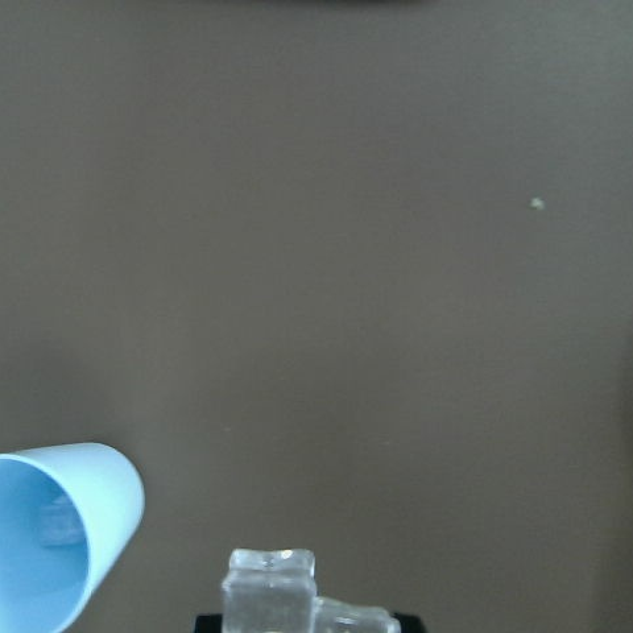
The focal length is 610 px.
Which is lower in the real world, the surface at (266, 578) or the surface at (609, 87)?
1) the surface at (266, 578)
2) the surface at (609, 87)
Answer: 2) the surface at (609, 87)
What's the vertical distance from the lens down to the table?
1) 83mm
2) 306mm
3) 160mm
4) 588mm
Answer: 2) 306mm
